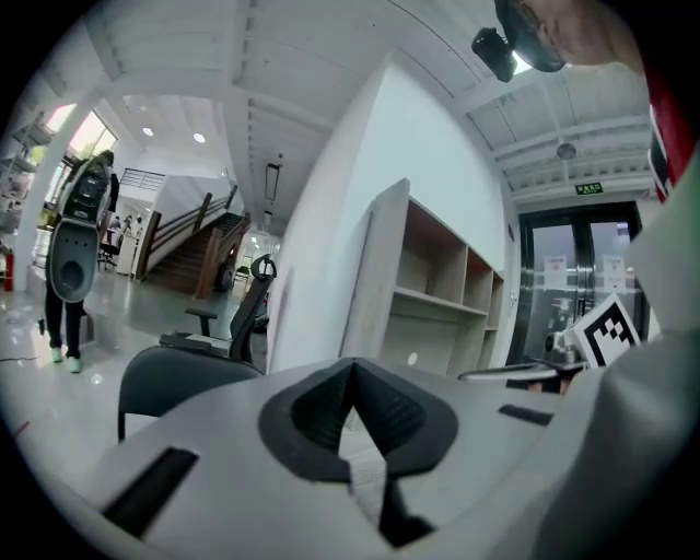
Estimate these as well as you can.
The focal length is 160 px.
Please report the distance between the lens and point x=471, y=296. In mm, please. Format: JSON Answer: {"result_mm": 673}
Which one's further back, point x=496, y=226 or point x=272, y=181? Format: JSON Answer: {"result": "point x=272, y=181"}
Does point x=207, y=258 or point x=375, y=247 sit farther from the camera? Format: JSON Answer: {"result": "point x=207, y=258"}
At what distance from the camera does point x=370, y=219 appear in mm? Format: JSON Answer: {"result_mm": 440}
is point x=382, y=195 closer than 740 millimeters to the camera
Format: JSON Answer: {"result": true}
